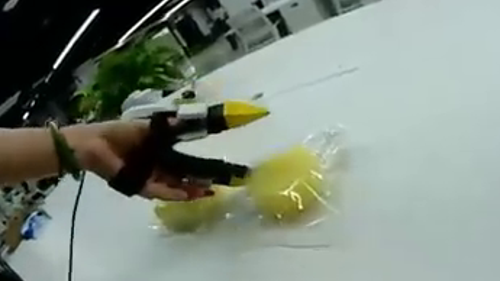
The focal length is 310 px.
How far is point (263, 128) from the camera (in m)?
0.546
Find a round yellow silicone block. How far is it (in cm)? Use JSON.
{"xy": [287, 183], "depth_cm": 30.7}
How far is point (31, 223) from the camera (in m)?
1.050
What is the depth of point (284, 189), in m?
0.303
